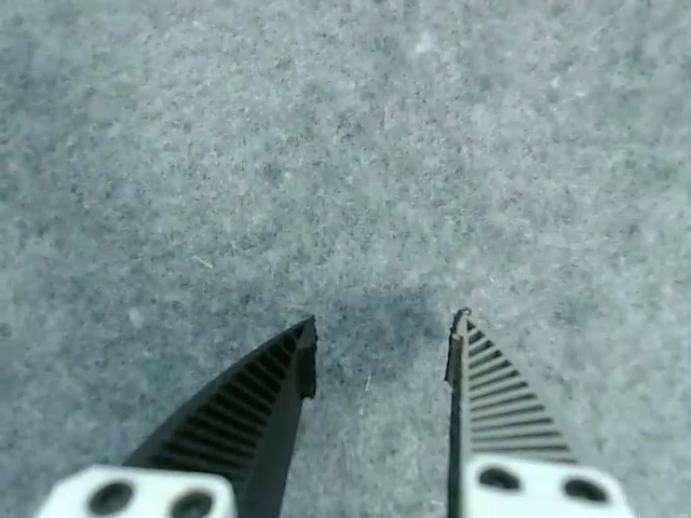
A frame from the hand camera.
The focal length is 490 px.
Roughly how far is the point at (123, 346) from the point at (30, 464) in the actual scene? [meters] About 0.042 metres
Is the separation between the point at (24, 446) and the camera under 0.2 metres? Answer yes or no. Yes
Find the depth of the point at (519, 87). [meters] About 0.136 metres
